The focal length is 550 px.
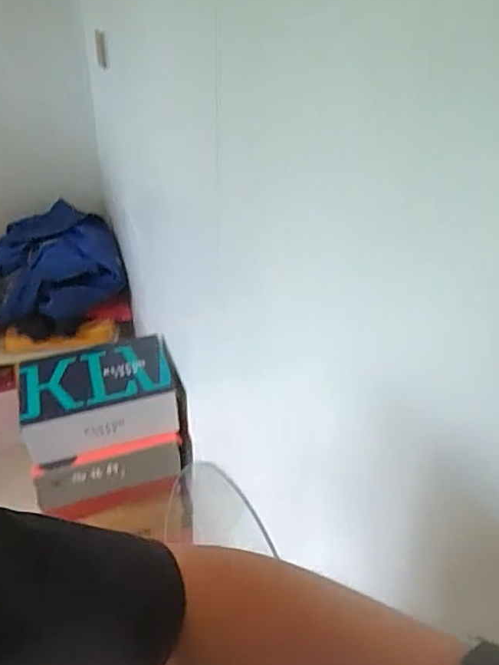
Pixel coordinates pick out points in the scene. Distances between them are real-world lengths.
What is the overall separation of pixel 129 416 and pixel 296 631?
94.9 cm

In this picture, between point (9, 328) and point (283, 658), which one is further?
point (9, 328)

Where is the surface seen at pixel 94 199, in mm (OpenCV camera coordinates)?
(-566, -491, 1949)

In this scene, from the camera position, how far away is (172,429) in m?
1.236

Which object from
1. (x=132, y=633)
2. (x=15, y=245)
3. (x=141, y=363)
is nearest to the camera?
(x=132, y=633)

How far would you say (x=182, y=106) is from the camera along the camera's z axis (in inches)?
57.01

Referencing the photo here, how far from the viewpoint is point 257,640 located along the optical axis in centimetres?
29.3

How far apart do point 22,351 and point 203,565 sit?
5.389 ft

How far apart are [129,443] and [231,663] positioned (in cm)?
98.2

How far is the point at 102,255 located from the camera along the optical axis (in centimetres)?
181.2

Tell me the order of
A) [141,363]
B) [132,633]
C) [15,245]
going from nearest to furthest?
[132,633], [141,363], [15,245]

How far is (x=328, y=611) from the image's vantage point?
28.6 cm

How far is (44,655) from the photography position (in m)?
0.281

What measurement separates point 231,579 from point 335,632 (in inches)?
2.45

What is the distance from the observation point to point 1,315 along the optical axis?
5.748 feet

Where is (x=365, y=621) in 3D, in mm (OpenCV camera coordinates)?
(55, 138, 275)

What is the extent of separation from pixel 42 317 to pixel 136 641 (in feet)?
5.294

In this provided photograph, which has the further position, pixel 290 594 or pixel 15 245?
pixel 15 245

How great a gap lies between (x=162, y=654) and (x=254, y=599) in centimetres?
5.3

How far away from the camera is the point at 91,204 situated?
1968 mm

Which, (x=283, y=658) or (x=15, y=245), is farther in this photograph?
(x=15, y=245)

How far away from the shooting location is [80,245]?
1802 mm

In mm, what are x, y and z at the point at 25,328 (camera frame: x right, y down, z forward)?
(-734, -16, 1769)
